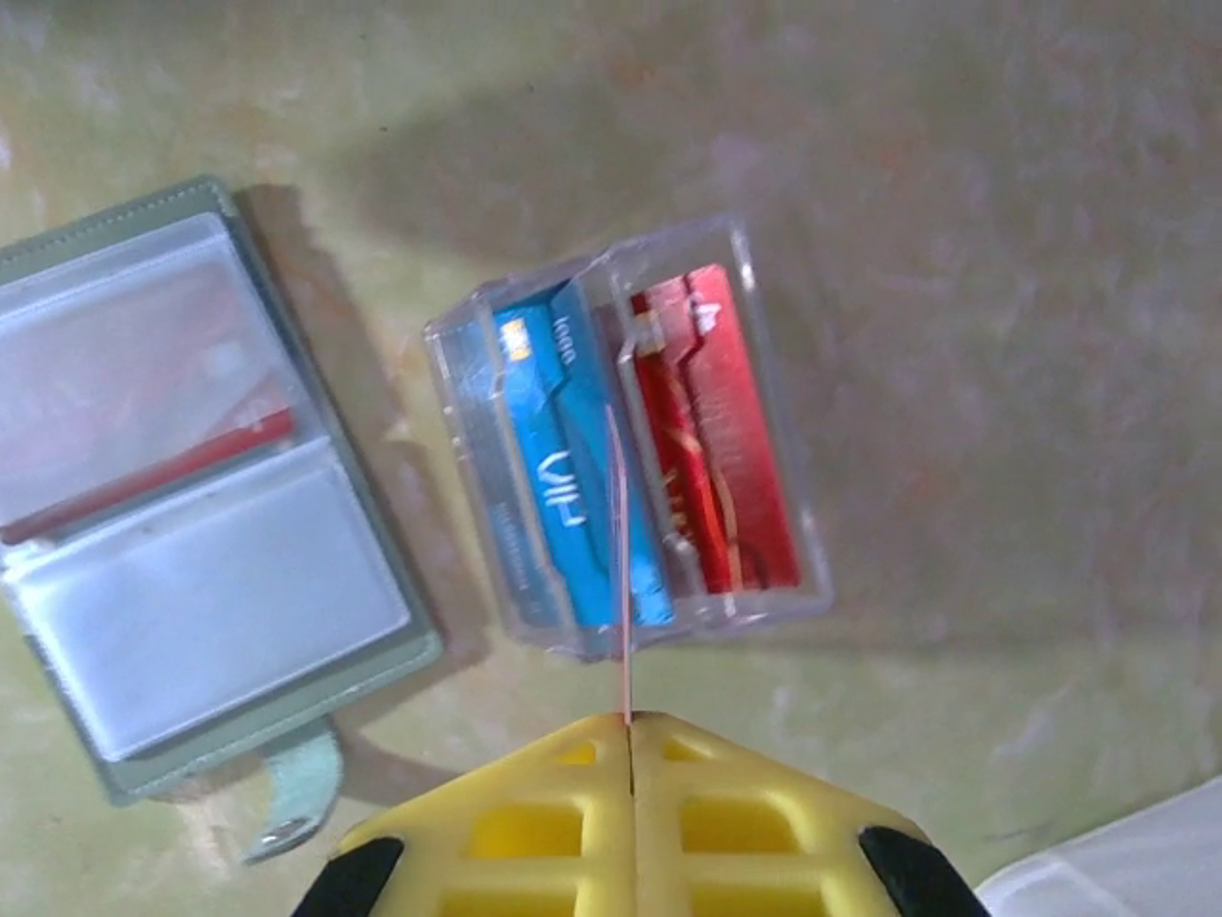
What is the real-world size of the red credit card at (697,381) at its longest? 8.3 centimetres
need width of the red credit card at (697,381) 3.0 centimetres
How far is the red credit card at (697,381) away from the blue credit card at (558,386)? 3.8 centimetres
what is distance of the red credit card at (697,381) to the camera 19.2 centimetres
